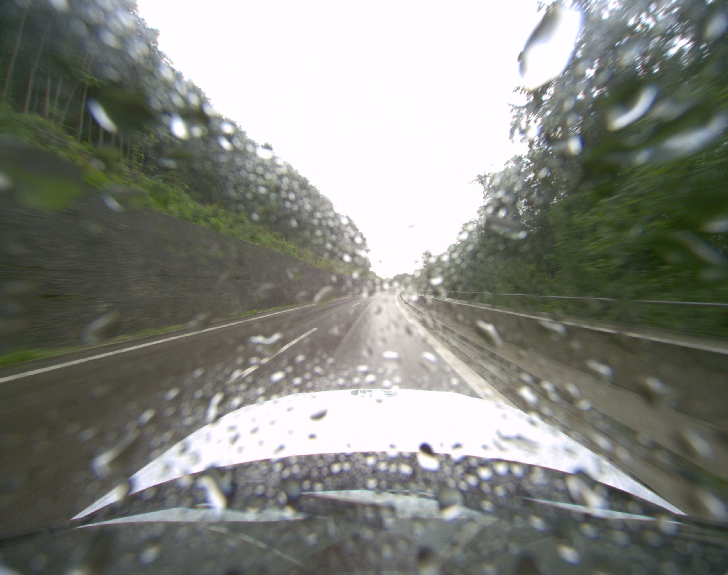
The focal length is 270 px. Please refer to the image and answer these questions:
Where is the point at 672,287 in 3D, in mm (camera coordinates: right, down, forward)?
(8071, 47, 7241)

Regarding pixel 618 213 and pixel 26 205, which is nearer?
pixel 618 213

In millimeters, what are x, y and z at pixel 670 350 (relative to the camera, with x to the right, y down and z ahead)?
(3207, 680, 2894)

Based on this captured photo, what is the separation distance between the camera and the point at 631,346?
3365 mm

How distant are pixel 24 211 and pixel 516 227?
3900 centimetres

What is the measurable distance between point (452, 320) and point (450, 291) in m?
18.7

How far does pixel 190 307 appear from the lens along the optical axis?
1181 cm

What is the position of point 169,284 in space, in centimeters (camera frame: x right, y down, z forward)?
(-812, -6, 1107)

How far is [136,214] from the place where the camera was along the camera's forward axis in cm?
1079

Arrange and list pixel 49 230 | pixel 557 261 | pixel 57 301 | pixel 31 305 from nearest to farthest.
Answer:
pixel 31 305 → pixel 57 301 → pixel 49 230 → pixel 557 261

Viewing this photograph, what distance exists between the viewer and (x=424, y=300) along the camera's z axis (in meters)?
19.0

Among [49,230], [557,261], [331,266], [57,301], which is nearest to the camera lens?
[57,301]

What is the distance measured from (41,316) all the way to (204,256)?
319 inches

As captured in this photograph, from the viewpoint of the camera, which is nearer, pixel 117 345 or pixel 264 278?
pixel 117 345

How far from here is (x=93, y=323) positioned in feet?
25.4

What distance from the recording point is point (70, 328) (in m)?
7.18

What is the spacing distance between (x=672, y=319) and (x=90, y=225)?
15780mm

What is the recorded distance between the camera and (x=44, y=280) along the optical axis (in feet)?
22.7

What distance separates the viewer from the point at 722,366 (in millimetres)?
2477

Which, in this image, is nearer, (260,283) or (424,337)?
(424,337)

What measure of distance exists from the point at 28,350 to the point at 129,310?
11.1 feet

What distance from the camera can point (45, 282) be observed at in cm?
696

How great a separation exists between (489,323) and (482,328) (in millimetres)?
573
